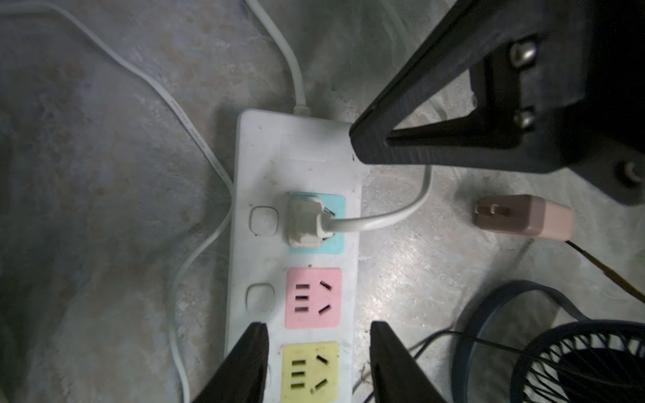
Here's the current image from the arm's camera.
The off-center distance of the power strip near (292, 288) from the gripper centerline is 16 mm to the left.
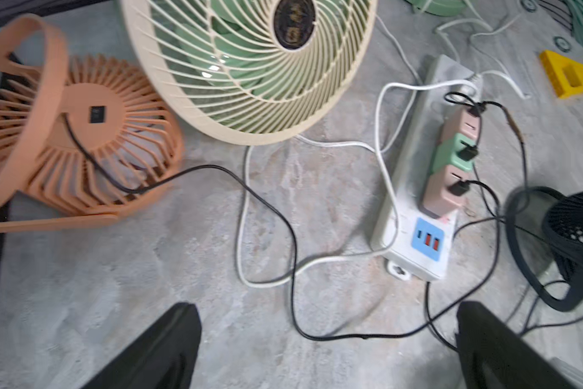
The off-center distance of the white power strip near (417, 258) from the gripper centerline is 91 mm to the right.
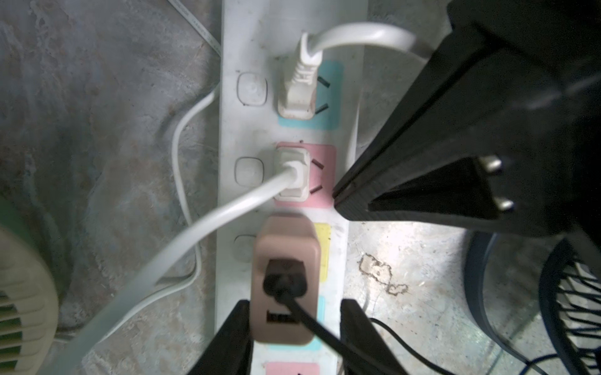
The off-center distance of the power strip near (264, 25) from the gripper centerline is 17 mm to the left.
